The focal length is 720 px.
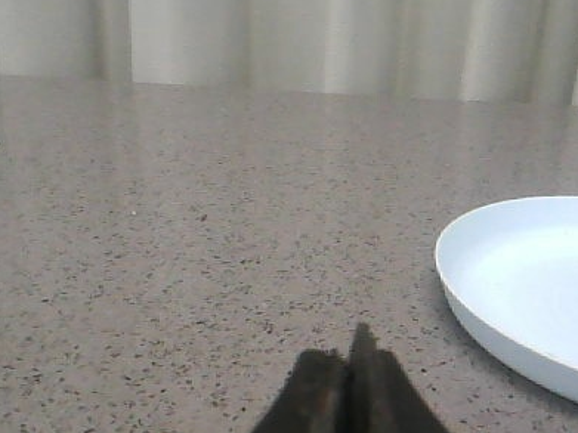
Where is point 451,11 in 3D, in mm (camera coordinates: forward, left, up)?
(669, -151, 190)

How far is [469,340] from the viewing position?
0.948 ft

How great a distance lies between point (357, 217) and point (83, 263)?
5.81 inches

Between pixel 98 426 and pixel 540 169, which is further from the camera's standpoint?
pixel 540 169

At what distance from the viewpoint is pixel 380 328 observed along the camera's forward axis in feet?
0.972

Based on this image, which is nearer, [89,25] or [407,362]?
[407,362]

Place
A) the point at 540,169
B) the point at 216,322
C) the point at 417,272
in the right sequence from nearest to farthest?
the point at 216,322 < the point at 417,272 < the point at 540,169

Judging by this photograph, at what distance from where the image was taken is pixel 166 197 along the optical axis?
430 millimetres

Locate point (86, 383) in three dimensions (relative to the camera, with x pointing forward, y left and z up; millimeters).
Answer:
(259, 70, -58)

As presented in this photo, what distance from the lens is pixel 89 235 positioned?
0.377m

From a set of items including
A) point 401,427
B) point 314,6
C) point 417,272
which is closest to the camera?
point 401,427

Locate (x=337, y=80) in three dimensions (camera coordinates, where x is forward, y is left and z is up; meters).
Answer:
(0.685, -0.046, 0.128)

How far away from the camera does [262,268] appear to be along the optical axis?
0.345 m

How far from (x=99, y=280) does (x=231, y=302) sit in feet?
0.203

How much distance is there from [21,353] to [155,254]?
0.303 ft

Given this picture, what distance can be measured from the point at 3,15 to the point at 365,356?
2.184 feet

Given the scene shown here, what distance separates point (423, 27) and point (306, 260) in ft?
1.317

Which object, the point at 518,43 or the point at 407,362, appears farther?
the point at 518,43

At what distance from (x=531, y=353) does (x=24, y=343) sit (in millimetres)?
188

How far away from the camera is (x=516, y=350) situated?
0.253 meters

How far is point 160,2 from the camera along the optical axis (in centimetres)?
67.2

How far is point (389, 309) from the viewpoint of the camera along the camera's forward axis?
31.2 cm

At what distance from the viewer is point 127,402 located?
0.249 m
